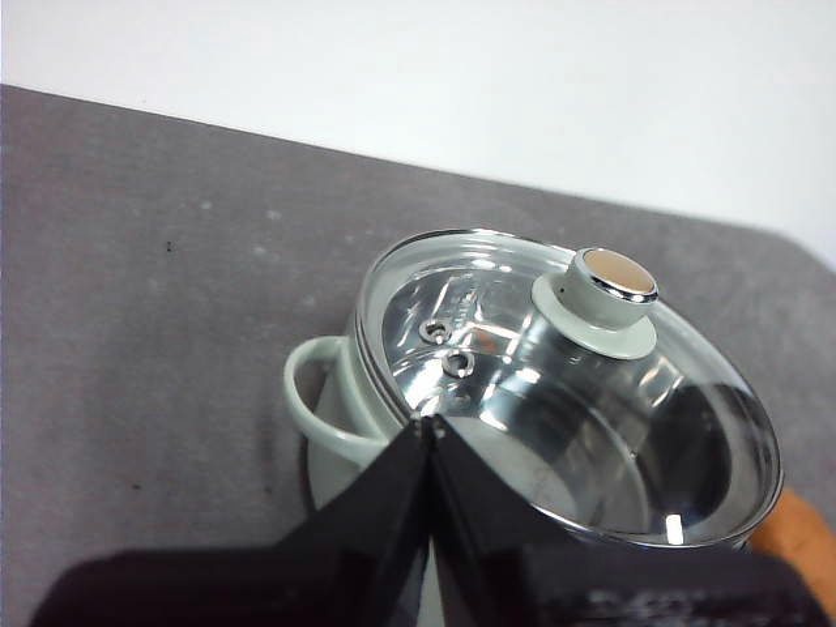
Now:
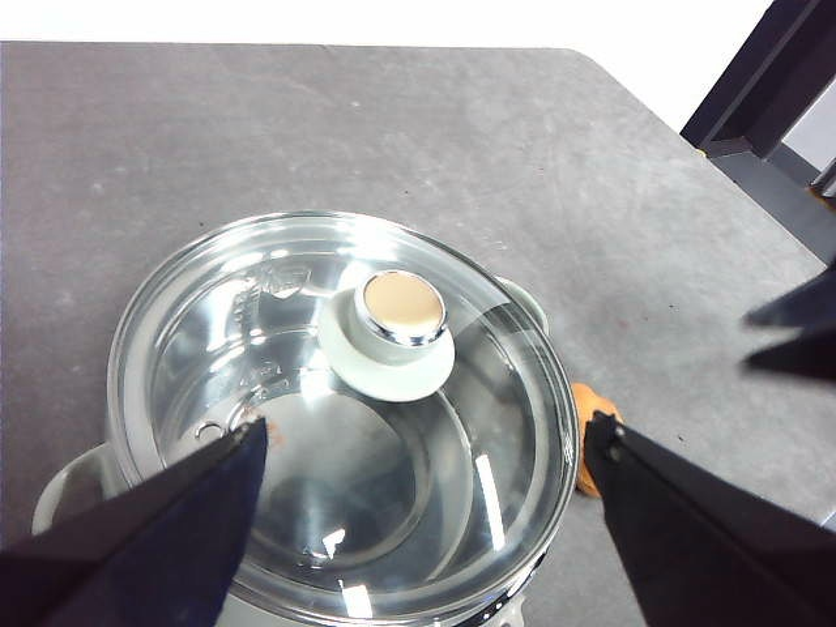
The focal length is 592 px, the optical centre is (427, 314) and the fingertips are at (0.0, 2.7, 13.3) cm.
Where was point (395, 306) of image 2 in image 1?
[609, 271]
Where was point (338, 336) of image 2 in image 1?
[553, 300]
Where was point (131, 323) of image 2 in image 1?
[383, 266]
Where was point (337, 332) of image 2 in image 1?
[552, 298]
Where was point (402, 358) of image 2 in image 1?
[610, 317]
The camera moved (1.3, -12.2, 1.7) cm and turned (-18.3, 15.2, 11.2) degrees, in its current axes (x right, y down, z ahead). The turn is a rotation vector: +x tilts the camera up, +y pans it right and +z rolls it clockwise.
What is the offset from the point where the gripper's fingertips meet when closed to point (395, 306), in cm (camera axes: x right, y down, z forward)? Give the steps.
Same point in image 1: (609, 271)
Lens distortion: small
Without the rotation = (609, 271) rotated by (18.3, -15.2, -11.2) degrees = (423, 54)
Disparity in y = 54 − 306 = -252 px
Pixels from centre = 54 − 314 = -260 px
Depth = (focal length × move down − pixels from centre × move ahead) / disparity = (592 × (-12.2) − (-260) × 1.7) / (-252) = (-7222.4 − (-442)) / (-252) = -6780.4 / (-252) = 26.9 cm
Right of the camera = (x − centre x) × depth / focal length = (395 − 427) × 26.9 / 592 = -1.5 cm
Down from the camera = (y − centre y) × depth / focal length = (306 − 314) × 26.9 / 592 = -0.4 cm
From the fingertips = (right, down, depth) − fingertips = (-1.5, -0.4, 26.9) − (0.0, 2.7, 13.3) = (-1.5, -3.1, 13.6) cm
Between the fingers? no
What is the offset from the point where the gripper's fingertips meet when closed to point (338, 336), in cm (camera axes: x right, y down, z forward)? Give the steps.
Same point in image 1: (553, 300)
Lens distortion: small
Without the rotation = (553, 300) rotated by (18.3, -15.2, -11.2) degrees = (372, 95)
Disparity in y = 95 − 336 = -241 px
Pixels from centre = 95 − 314 = -219 px
Depth = (focal length × move down − pixels from centre × move ahead) / disparity = (592 × (-12.2) − (-219) × 1.7) / (-241) = (-7222.4 − (-372.3)) / (-241) = -6850.1 / (-241) = 28.4 cm
Right of the camera = (x − centre x) × depth / focal length = (338 − 427) × 28.4 / 592 = -4.3 cm
Down from the camera = (y − centre y) × depth / focal length = (336 − 314) × 28.4 / 592 = 1.1 cm
From the fingertips = (right, down, depth) − fingertips = (-4.3, 1.1, 28.4) − (0.0, 2.7, 13.3) = (-4.3, -1.6, 15.1) cm
Between the fingers? no
